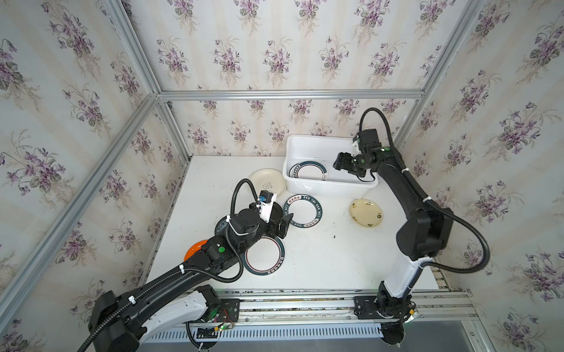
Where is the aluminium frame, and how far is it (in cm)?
(420, 94), 98.8 cm
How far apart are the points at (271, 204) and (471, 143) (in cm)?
76.7
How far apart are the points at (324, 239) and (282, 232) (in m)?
0.34
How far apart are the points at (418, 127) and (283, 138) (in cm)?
68.3
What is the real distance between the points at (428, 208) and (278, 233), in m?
0.40
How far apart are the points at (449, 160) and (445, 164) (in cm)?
2.7
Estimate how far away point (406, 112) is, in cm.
108.4
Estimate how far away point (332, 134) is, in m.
1.20
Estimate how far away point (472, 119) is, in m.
0.78
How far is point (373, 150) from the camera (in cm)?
63.1
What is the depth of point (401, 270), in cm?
58.1
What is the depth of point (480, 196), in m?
0.75
